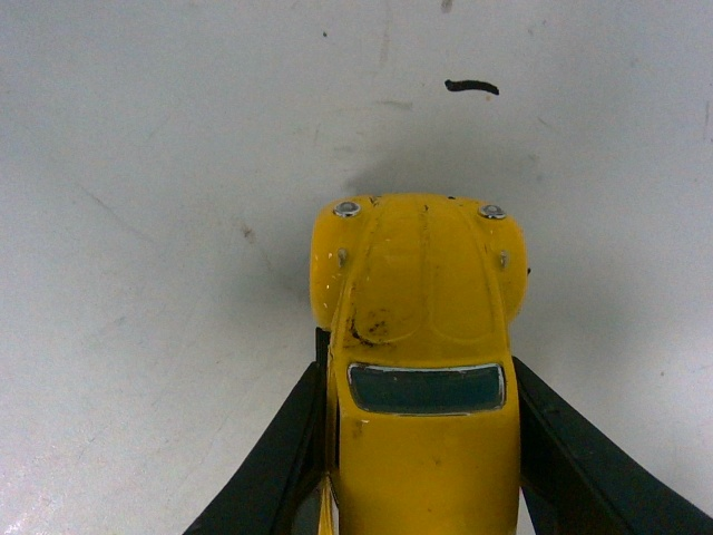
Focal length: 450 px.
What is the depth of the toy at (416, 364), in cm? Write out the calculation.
Real size ≈ 3.5 cm
Endpoints: (326, 364), (513, 364)
Size in pixels = 513 − 326 = 187 px
Distance = focal length × real size / size in pixels = 450 × 3.5 / 187 = 8.4 cm
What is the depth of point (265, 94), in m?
0.105
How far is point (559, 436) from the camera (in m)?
0.071
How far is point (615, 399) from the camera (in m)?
0.129
